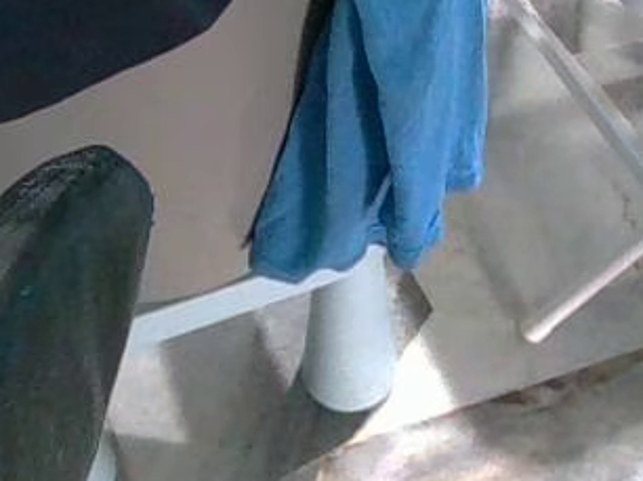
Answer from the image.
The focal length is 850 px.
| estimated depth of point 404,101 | 32.6 centimeters |
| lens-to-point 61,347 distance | 7.8 centimeters |
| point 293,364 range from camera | 79.0 centimeters |
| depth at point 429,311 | 82.0 centimeters |
